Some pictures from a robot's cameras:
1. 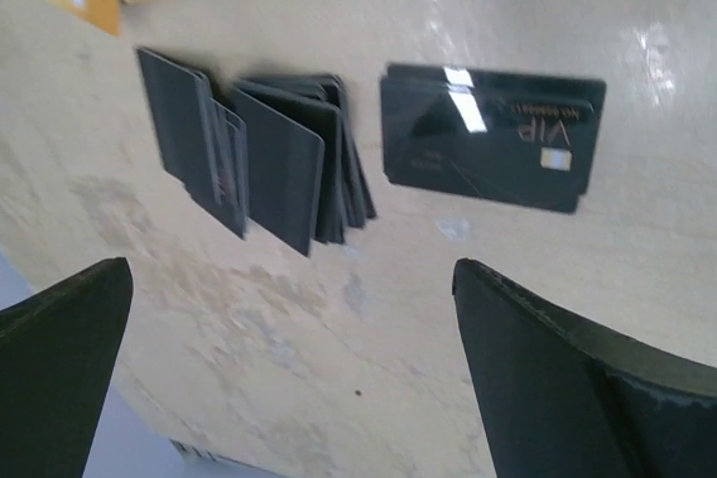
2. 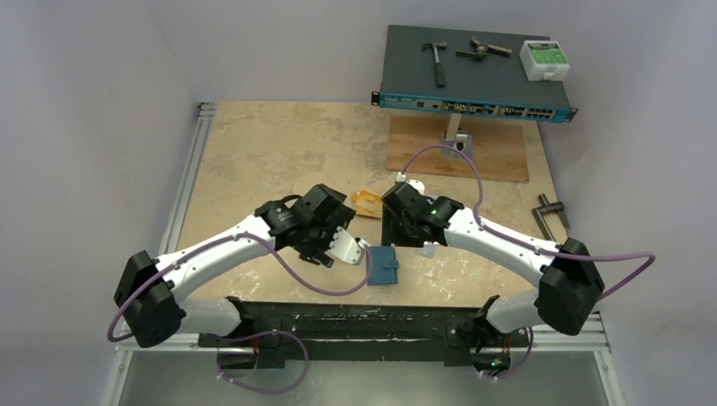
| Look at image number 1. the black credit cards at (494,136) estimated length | 9 cm. |
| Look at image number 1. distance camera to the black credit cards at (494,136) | 23 cm. |
